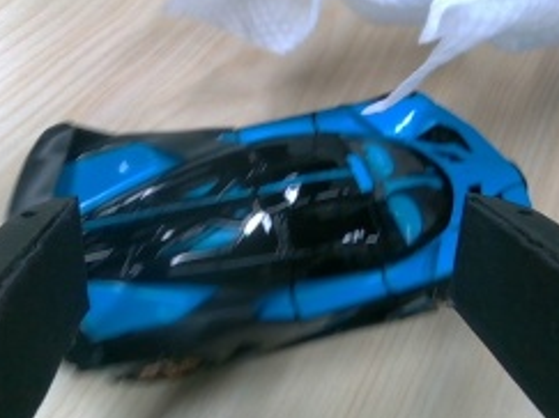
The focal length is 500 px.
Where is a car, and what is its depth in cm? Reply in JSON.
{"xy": [270, 230], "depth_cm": 12.1}
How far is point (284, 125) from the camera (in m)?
0.146
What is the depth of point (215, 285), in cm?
11.6
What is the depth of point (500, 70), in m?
0.204
